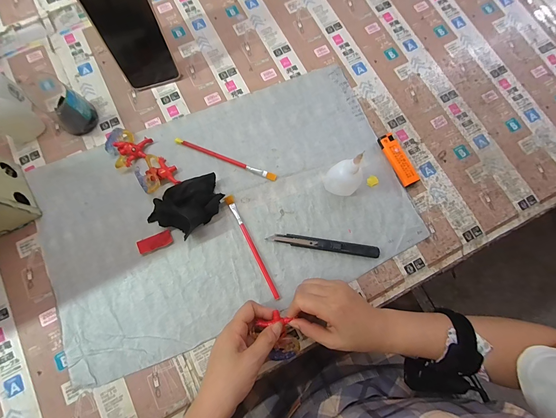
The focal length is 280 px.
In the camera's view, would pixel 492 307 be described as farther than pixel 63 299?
Yes

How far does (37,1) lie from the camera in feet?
1.49

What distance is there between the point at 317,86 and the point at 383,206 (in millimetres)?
211

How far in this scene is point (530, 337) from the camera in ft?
1.00

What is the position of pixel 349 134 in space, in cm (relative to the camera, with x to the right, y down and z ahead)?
(10.7, -11.1, 41.7)

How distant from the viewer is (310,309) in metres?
0.30

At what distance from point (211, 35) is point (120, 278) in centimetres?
39.1

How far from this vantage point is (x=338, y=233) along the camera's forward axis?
380 mm

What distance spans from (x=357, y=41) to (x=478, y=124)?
22.7cm

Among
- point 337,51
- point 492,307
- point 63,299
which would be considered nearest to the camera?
point 63,299

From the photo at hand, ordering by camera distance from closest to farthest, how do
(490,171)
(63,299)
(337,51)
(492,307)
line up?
(63,299), (490,171), (337,51), (492,307)

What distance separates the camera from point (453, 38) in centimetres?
45.5

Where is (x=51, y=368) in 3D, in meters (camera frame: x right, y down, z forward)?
(-0.270, 0.190, 0.333)

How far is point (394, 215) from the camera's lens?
0.39m

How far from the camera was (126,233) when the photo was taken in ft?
1.23

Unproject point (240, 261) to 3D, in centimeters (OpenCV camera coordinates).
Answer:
(-4.9, 6.9, 37.0)

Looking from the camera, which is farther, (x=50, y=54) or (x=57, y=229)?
(x=50, y=54)

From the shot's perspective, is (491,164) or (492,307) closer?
(491,164)

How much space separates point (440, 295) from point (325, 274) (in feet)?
2.90

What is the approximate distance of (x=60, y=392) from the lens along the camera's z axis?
328 millimetres

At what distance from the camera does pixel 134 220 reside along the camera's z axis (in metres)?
0.38

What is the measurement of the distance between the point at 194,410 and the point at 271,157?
308 mm

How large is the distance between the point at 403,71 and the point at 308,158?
0.21 m
